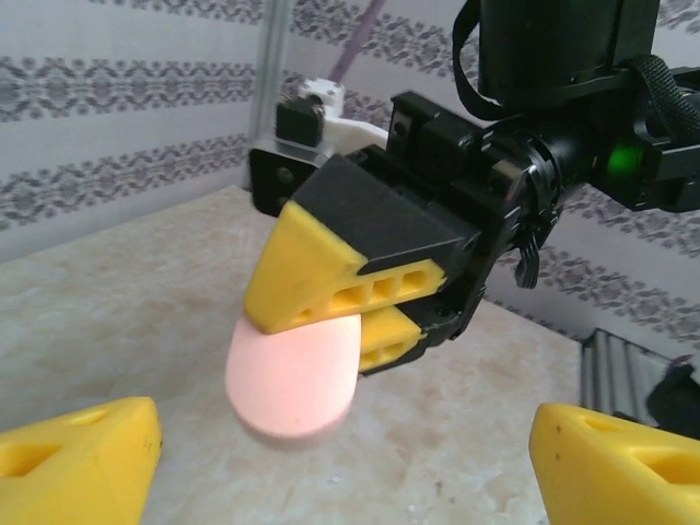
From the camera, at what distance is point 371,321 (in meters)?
0.16

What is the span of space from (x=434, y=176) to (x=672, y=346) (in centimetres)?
74.6

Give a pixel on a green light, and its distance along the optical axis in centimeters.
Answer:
(622, 161), 21.1 centimeters

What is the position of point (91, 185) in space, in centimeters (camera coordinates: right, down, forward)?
(-36.4, -11.7, 61.9)

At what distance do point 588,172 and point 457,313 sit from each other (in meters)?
0.11

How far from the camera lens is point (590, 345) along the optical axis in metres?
0.72

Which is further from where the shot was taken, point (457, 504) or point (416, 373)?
point (416, 373)

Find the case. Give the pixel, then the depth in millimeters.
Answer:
[291,378], 128 millimeters

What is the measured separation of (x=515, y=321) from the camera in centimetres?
69.7

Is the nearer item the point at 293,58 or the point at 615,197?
the point at 615,197

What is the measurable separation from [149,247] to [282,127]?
19.87 inches

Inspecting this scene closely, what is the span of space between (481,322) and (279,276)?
59.5cm

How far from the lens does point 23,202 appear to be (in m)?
0.54

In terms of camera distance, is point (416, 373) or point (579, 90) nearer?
point (579, 90)

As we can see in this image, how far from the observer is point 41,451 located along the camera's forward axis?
0.07 meters

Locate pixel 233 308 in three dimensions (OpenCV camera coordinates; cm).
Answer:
(-14.3, 5.6, 56.4)

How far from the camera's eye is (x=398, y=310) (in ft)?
0.56

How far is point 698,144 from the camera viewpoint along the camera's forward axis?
19.1 cm

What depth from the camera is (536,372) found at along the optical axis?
596 millimetres
